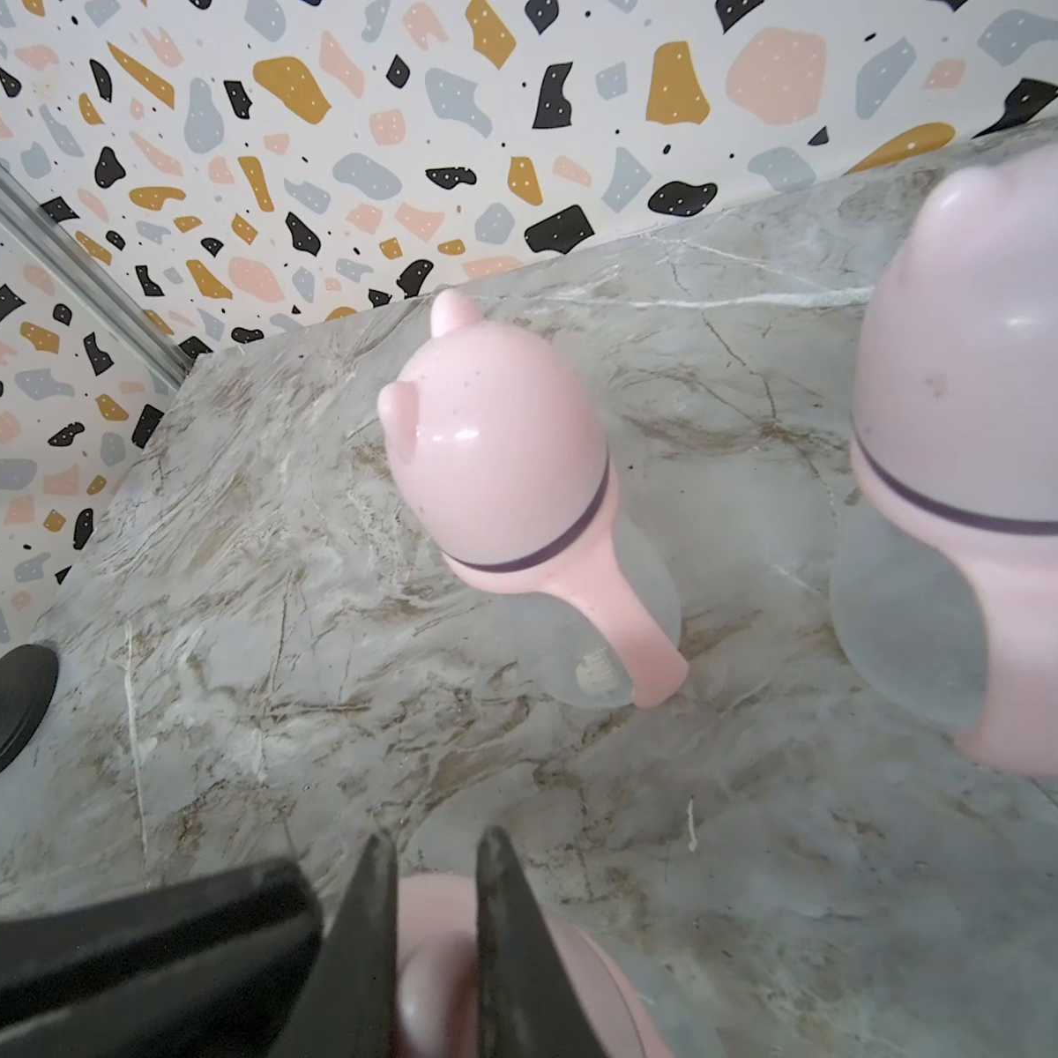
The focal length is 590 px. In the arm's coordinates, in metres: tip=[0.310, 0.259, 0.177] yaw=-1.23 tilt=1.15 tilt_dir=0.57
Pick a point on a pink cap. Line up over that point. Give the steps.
Pink cap: pixel (435, 972)
Spot straight below the gripper: (660, 941)
Error right in the image ≈ 0.005 m (measured in the arm's xy plane; from this camera angle, the point appears left of the landing spot)
Error up in the image ≈ -0.013 m
Image right, in the arm's axes = (cos(yaw), sin(yaw)) = (cos(-1.23), sin(-1.23)) = (0.334, -0.942)
Image up, in the arm's axes = (-sin(yaw), cos(yaw)) = (0.942, 0.334)
Move = error right × image right + error up × image up = 0.005 × (0.334, -0.942) + (-0.013) × (0.942, 0.334) = (-0.011, -0.009) m
Goal = tip + move = (0.310, 0.259) + (-0.011, -0.009) = (0.299, 0.250) m
Length of the move = √((-0.011)² + (-0.009)²) = 0.014 m
Lined up before moving (within 0.02 m)? 0.014 < 0.02, so yes
